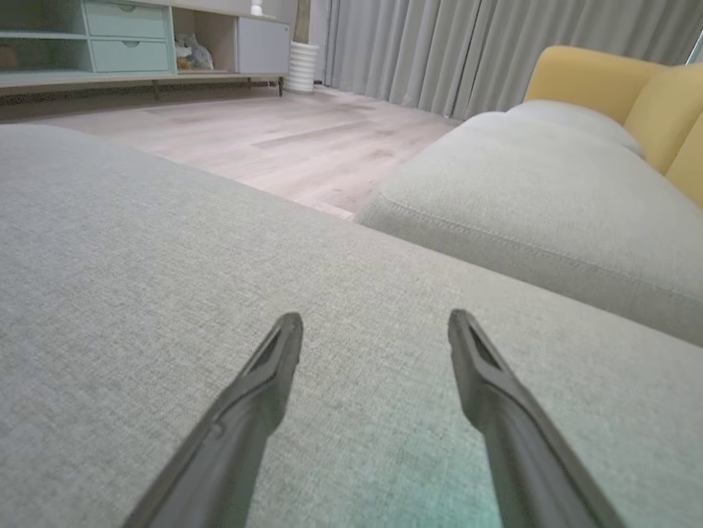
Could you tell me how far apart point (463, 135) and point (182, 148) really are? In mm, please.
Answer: Just about 1222 mm.
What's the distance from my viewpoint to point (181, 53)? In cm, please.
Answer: The camera is 224.6 cm from point (181, 53).
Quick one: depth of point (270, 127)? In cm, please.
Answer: 204.5 cm from the camera.
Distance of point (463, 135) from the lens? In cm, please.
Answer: Roughly 78.3 cm from the viewpoint.
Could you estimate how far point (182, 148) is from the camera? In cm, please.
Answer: I'd estimate 155.0 cm.
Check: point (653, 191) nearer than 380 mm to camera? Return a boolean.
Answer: False
